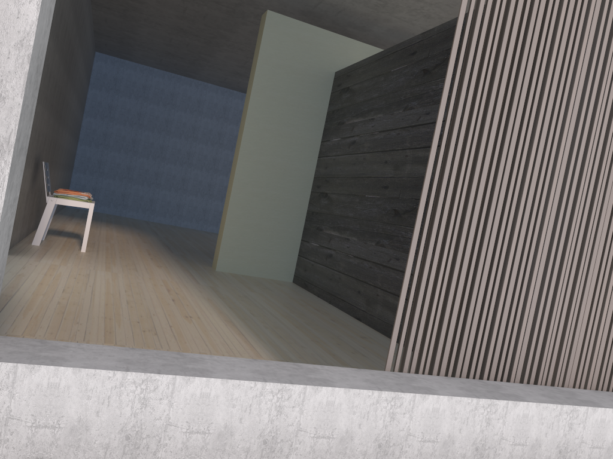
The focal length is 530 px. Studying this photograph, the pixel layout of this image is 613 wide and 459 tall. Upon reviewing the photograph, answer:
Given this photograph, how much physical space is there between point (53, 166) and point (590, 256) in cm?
561

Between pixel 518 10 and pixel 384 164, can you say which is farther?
pixel 384 164

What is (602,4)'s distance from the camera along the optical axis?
1879mm

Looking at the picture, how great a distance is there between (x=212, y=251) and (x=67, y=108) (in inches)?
94.3

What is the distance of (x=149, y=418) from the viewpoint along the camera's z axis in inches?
48.4

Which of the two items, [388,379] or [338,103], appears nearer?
[388,379]

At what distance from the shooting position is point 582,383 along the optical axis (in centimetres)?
199

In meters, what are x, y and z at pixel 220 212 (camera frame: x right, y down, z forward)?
(-1.67, -0.33, 10.32)

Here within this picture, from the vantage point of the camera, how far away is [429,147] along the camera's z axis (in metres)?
3.47

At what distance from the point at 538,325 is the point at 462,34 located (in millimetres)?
2158

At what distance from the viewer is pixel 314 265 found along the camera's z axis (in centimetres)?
489

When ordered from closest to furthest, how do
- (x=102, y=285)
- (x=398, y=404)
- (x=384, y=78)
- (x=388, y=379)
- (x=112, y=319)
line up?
(x=398, y=404) < (x=388, y=379) < (x=112, y=319) < (x=102, y=285) < (x=384, y=78)

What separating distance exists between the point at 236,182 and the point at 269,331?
233 cm

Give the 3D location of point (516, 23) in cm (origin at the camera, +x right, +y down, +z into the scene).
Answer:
(68, -67, 173)

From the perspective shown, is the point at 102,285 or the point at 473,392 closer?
the point at 473,392

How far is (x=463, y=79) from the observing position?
1701mm

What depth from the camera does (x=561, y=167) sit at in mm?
1859

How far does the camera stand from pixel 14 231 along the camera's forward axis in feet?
13.1

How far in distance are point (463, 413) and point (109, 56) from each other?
9459mm

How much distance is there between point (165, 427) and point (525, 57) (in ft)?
5.13

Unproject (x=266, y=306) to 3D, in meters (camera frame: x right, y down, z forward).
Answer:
(-0.28, 0.55, 3.74)

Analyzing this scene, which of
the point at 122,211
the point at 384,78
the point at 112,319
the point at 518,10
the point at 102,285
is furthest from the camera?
the point at 122,211

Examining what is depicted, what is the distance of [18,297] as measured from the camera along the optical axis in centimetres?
265
